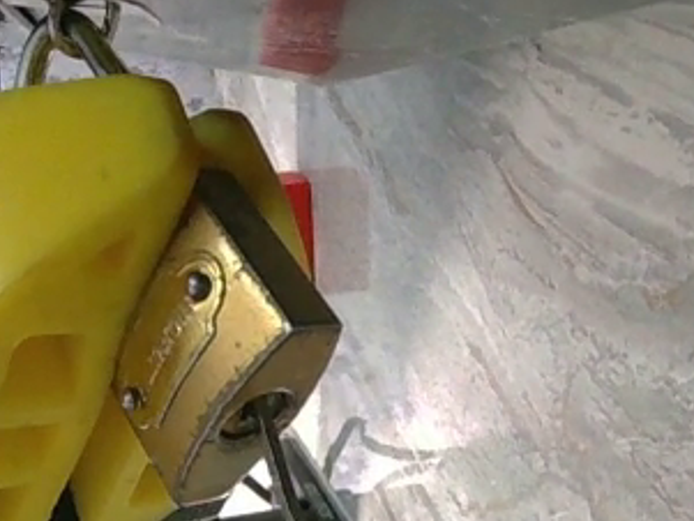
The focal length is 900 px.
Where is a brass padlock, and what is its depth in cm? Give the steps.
Position in the image: (215, 342)
Endpoints: (163, 478), (278, 239)
Apparent span = √((278 - 163)² + (478 - 239)²) = 265 px
Physical span ≈ 3.0 cm
Distance from the camera = focal length · physical span / apparent span = 900 · 3.0 / 265 = 10.2 cm
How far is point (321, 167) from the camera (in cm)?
41.6
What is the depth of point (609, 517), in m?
0.204
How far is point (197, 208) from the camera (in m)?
0.097
